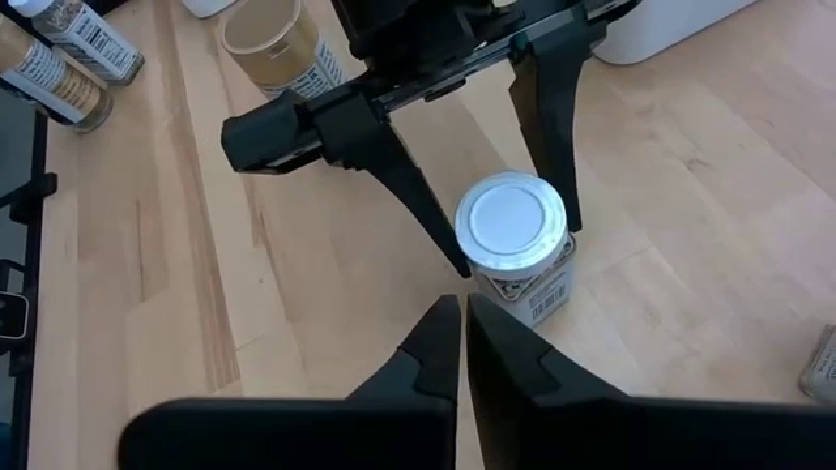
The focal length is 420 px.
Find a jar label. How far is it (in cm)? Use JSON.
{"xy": [92, 41], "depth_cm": 43.6}
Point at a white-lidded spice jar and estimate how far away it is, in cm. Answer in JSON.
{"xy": [512, 229], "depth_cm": 16.9}
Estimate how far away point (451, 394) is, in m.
0.059
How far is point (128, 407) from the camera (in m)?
0.307
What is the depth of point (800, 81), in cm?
26.5
